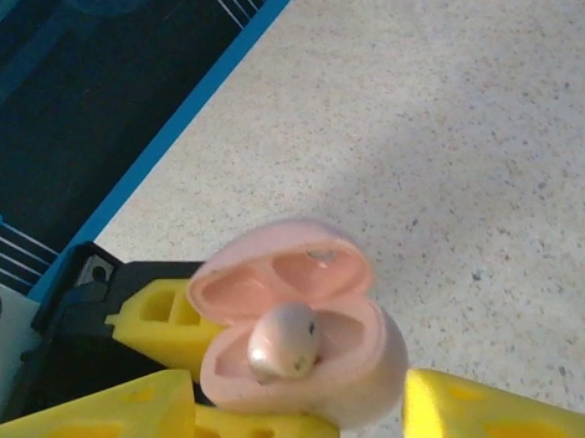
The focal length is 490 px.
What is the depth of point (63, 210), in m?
0.677
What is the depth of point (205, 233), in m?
0.490
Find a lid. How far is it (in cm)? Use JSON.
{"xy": [303, 261], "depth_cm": 11.0}
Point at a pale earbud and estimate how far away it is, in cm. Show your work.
Pixel: (283, 348)
Edge pixels: (278, 305), (289, 378)
Size in pixels = √((289 − 278)² + (378 − 305)²) = 74 px
Real size ≈ 1.5 cm
Distance = focal length × real size / size in pixels = 490 × 1.5 / 74 = 9.9 cm
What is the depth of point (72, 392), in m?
0.142
